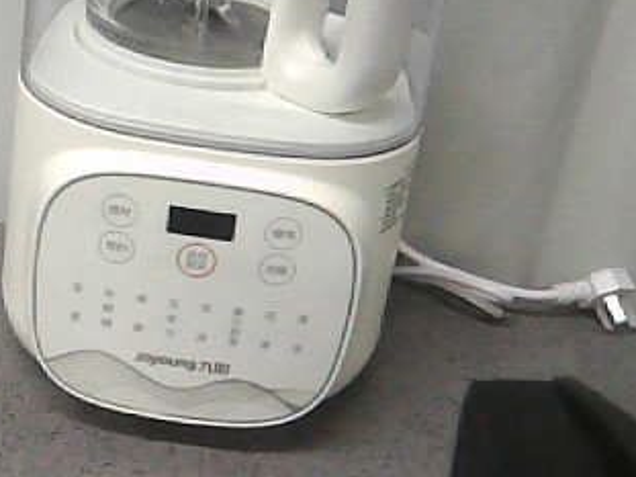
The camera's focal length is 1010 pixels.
(1) Can you measure the spot at pixel column 86, row 275 to the spot at pixel column 221, row 199? (in centimeters)
Solution: 7.5 centimeters
(2) Under 20 centimeters from the camera, the spot at pixel column 221, row 199? Return a boolean.
Solution: false
(3) is the spot at pixel column 86, row 275 behind the spot at pixel column 508, row 285 depth-wise
Return a boolean.
Solution: false
(4) Work out which of the spot at pixel column 1, row 115 and the spot at pixel column 262, row 254 is closer to the camera.
Solution: the spot at pixel column 262, row 254
(5) Please give distance of the spot at pixel column 262, row 254 from the spot at pixel column 123, row 459. (in centimeters)
Solution: 13.1 centimeters
(6) How far into the scene is the spot at pixel column 174, row 195, counting from the camera? (in centimeters)
Solution: 43.2 centimeters
